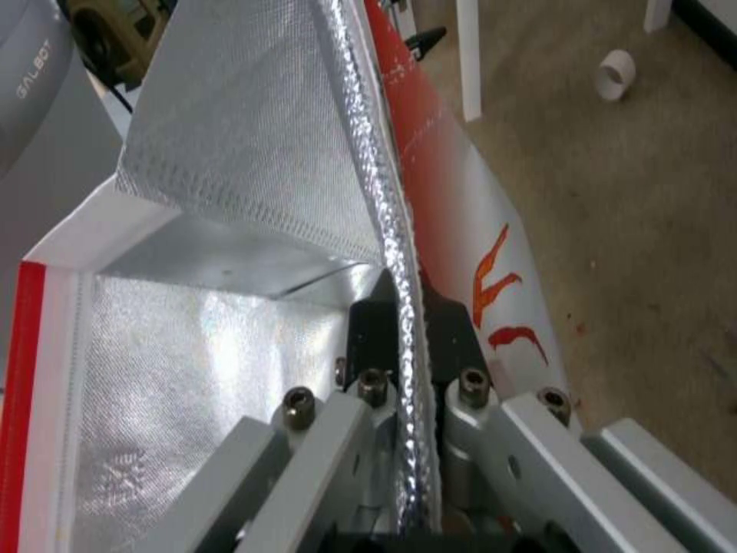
range the surface at 576,237 to the surface at 570,259 (mm): 49
depth to the surface at 587,352 (mm): 761
depth at the surface at 528,171 (mm): 1001
